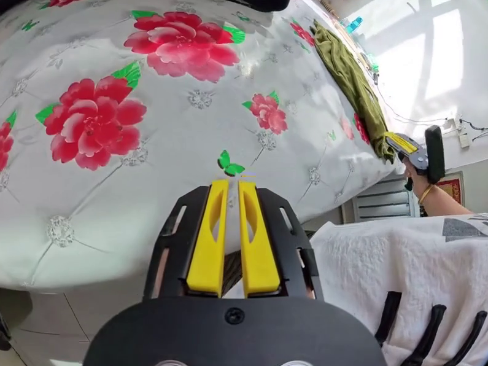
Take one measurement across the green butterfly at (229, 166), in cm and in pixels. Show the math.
Actual size ≈ 2.9 cm
Opposite edges: (219, 156), (238, 174)
Apparent size = sqrt((238 - 219)^2 + (174 - 156)^2) = 26 px
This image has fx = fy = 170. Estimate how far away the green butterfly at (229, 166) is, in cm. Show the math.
Distance from the camera = focal length * actual size / apparent size = 170 * 2.9 / 26 = 19.0 cm
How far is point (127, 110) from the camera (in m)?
0.154
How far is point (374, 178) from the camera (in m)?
0.445
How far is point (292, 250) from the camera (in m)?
0.074
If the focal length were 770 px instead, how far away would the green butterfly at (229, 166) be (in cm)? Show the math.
Distance from the camera = focal length * actual size / apparent size = 770 * 2.9 / 26 = 85.9 cm
